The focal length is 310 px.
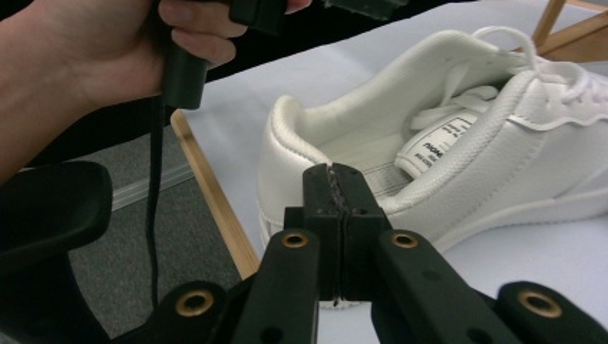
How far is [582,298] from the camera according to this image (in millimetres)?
159

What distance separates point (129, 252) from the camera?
103.6 cm

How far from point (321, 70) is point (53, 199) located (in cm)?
27.2

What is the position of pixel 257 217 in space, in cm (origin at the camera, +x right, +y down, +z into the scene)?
(-3.1, 3.1, 21.3)

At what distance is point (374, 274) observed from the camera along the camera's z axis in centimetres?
7.7

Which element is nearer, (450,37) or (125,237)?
(450,37)

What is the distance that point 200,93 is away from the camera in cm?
18.9

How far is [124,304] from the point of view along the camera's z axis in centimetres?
92.4

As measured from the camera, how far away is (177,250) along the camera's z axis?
1.02 meters

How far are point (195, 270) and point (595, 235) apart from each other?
0.97m

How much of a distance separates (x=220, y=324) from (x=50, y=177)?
294 millimetres

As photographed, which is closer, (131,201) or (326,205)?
(326,205)

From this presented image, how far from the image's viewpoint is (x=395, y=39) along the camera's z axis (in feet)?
1.23

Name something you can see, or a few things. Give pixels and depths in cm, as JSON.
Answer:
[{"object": "heel collar", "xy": [287, 144], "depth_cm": 11.1}]

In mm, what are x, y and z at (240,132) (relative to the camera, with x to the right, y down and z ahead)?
(-56, -35, 277)

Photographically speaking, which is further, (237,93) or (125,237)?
(125,237)

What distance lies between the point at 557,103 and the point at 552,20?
0.26m

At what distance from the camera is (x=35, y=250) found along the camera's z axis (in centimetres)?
21.9
